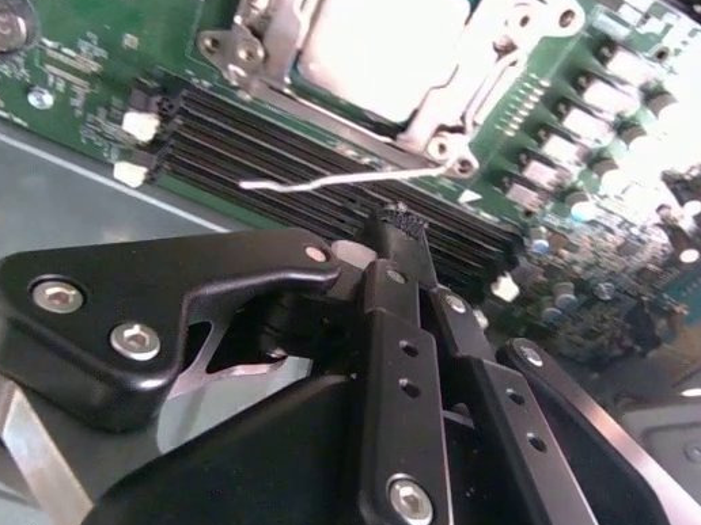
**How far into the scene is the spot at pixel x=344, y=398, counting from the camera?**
0.085 m

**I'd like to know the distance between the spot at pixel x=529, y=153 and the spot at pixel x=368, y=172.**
0.056 m

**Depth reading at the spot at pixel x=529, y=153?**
0.186 m

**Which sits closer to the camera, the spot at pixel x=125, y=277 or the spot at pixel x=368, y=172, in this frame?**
the spot at pixel x=125, y=277

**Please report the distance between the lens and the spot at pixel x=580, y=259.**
0.213 m

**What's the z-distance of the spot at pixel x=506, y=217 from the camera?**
0.204 m

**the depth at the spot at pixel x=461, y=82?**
0.167 m

